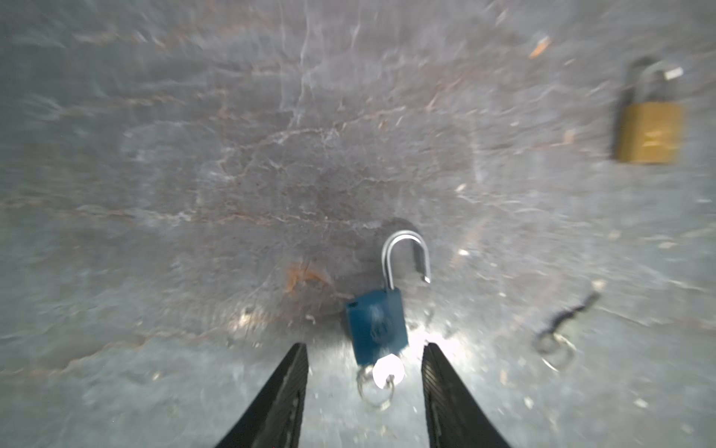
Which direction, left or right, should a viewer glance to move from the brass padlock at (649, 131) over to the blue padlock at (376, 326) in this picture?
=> left
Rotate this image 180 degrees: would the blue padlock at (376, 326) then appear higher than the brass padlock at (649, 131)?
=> yes
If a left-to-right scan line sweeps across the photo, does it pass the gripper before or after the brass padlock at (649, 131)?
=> before
